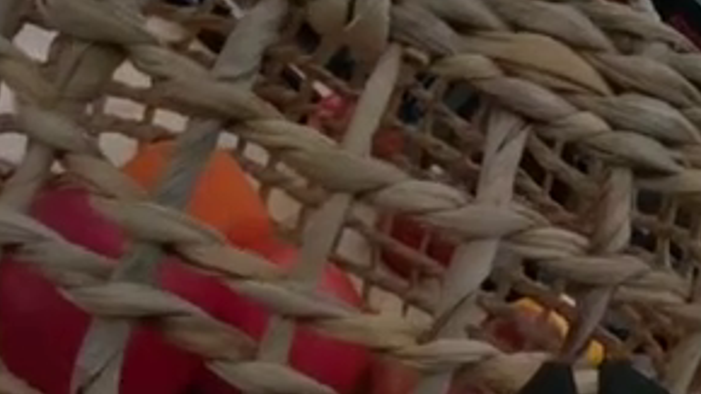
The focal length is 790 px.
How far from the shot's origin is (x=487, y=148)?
0.458ft

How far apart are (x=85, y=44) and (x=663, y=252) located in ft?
0.361

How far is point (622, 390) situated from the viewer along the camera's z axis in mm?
87

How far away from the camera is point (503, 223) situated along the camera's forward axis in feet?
0.437

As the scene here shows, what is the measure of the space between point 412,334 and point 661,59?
7.3 cm

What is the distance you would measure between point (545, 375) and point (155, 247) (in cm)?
7.1

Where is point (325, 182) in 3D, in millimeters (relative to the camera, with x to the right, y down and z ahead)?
(-4, -2, 136)

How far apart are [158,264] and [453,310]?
0.163 feet

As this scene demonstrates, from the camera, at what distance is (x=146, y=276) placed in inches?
5.43

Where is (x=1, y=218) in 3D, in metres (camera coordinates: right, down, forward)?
(-0.054, 0.004, 0.139)

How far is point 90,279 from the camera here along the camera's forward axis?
5.39 inches

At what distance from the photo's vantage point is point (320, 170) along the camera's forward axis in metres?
0.135

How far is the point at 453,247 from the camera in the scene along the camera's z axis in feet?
0.461

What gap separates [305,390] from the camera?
0.422 ft

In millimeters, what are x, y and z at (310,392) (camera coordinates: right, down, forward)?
(-6, 32, 129)

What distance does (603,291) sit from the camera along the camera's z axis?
14.0 cm

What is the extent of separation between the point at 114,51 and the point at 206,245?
0.036m

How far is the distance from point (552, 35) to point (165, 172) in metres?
0.072
